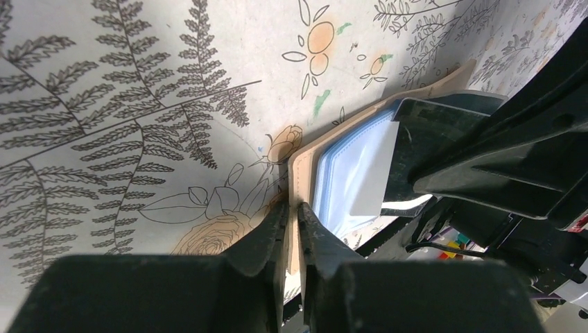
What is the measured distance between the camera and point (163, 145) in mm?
90

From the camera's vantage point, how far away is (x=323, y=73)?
11.8cm

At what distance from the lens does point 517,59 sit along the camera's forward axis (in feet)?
0.919

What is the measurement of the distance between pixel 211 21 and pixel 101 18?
26 mm

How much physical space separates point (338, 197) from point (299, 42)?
0.087 metres

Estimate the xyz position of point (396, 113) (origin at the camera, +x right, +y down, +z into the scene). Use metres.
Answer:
(0.055, -0.030, 0.161)

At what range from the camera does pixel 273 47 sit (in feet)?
0.316

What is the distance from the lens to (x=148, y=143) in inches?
3.40

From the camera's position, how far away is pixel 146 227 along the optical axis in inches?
4.03

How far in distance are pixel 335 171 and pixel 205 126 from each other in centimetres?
7.2

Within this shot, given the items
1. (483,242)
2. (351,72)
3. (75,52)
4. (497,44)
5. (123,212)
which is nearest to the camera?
(75,52)

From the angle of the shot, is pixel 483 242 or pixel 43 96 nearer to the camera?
pixel 43 96

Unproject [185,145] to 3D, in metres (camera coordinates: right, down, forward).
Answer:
(-0.035, -0.008, 0.095)

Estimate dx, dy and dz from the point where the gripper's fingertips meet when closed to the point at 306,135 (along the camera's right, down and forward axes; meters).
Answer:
(0.007, -0.034, -0.017)

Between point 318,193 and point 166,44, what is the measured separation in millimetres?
96

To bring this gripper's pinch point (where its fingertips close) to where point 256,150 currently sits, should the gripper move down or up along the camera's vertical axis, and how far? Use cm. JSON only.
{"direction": "up", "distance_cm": 2.6}

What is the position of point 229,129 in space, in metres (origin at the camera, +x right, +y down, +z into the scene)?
(-0.023, -0.014, 0.103)

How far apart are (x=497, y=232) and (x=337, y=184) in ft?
1.090

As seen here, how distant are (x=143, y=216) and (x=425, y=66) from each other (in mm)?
161

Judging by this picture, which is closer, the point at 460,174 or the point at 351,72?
the point at 351,72

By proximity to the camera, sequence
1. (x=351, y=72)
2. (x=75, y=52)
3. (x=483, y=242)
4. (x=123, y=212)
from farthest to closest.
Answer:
(x=483, y=242), (x=351, y=72), (x=123, y=212), (x=75, y=52)

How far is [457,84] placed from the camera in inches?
8.02

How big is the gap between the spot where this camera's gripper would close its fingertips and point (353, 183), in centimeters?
4.1

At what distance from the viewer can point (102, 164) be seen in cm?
8.1

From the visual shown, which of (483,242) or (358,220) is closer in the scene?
(358,220)

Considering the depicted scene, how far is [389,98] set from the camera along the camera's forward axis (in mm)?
157

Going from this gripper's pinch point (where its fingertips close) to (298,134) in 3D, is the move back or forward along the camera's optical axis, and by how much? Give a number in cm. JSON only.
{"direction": "back", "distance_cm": 2.1}
